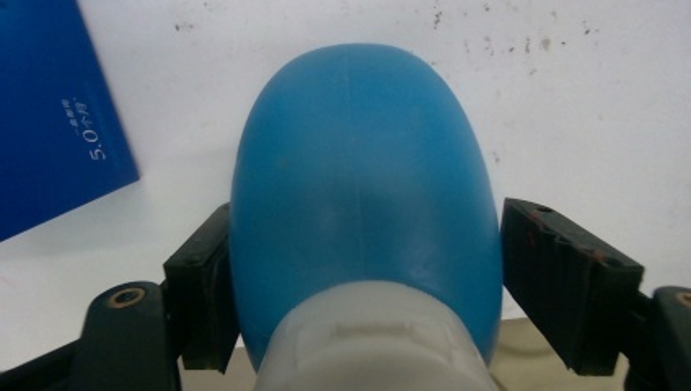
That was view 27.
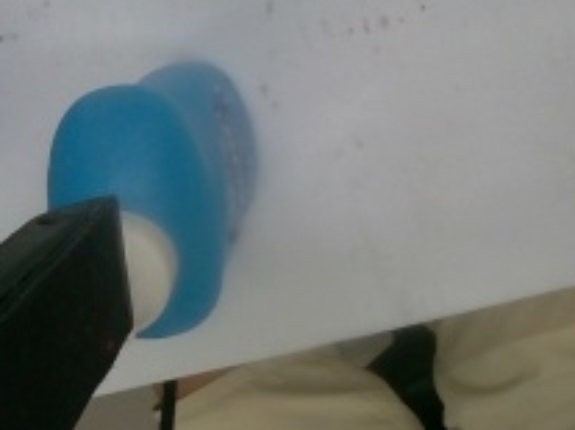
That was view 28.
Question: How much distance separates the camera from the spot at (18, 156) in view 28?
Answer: about 34.3 cm

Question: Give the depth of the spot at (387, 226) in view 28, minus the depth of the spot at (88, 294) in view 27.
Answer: 10.6 cm

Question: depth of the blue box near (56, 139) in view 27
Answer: about 16.5 cm

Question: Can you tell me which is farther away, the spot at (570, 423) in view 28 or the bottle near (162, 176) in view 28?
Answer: the spot at (570, 423) in view 28

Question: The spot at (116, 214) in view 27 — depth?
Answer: about 22.9 cm

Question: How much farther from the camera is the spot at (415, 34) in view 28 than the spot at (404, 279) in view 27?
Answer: 25.0 cm

